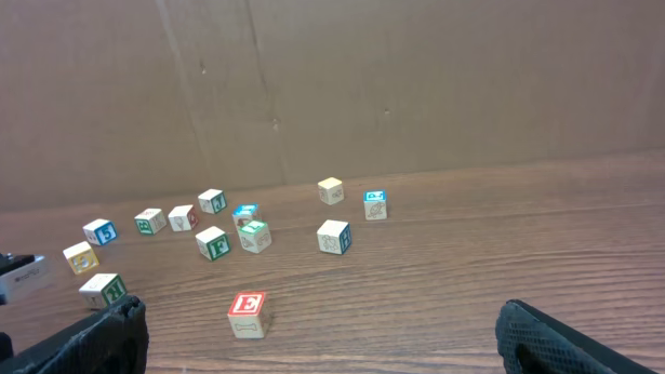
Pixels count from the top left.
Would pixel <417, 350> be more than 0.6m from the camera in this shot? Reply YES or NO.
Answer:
NO
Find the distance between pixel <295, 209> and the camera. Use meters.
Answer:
0.561m
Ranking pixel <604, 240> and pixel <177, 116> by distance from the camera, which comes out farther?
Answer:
pixel <177, 116>
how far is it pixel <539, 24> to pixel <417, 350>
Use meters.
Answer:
0.478m
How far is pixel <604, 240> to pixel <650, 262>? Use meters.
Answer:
0.044m
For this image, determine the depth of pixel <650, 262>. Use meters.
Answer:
0.347m
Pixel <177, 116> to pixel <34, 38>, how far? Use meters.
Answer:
0.262m
